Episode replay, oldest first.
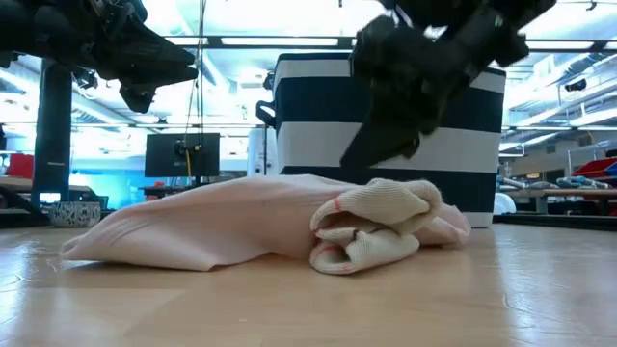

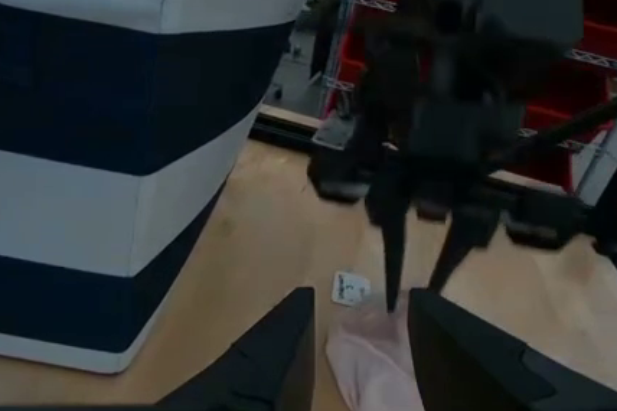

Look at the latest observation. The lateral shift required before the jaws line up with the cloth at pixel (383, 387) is 1.4 inches to the right.
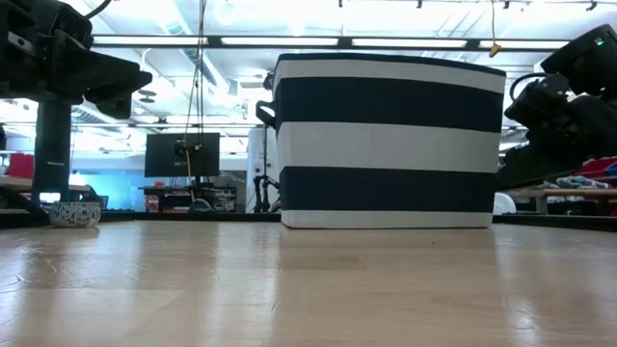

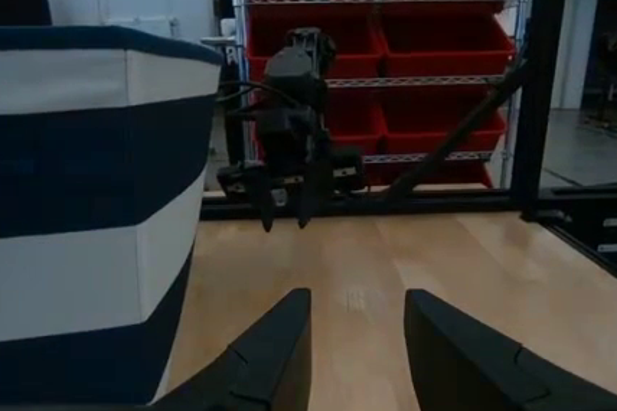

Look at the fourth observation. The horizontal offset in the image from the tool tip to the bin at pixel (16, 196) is 6.6 inches to the left.
